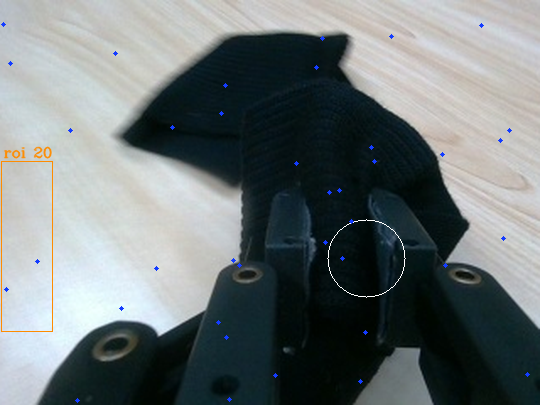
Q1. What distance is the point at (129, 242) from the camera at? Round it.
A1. 18 cm

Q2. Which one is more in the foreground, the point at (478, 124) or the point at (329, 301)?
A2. The point at (329, 301)

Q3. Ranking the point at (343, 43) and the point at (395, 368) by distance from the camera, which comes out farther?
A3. The point at (343, 43)

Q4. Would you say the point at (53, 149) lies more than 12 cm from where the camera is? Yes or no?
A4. Yes

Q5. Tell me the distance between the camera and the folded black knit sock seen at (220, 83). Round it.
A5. 21 cm

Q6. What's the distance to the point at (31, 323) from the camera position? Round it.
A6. 17 cm

